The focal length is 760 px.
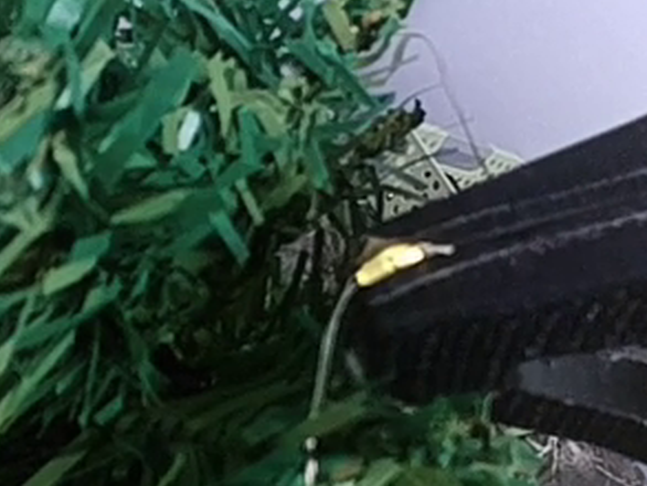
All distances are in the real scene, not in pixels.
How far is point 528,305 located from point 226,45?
42 mm

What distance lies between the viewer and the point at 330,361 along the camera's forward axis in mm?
79

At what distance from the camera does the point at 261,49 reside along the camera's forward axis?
3.26 inches

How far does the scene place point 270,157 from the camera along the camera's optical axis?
83 millimetres

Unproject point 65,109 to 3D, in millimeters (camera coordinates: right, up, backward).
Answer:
(-23, 12, -65)

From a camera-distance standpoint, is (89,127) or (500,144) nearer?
(89,127)

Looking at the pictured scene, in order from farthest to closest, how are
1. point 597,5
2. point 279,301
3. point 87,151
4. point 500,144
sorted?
1. point 500,144
2. point 597,5
3. point 279,301
4. point 87,151

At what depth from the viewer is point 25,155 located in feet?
0.208

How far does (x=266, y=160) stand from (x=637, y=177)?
1.53 inches

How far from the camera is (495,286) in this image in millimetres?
68

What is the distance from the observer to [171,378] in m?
0.086

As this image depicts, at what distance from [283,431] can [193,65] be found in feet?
0.123

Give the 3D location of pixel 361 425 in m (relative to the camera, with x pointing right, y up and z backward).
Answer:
(0.004, -0.019, -0.077)

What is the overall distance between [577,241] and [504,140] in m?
0.795

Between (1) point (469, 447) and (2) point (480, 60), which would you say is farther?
(2) point (480, 60)

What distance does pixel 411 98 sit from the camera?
0.900m

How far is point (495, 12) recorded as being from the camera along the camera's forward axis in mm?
823

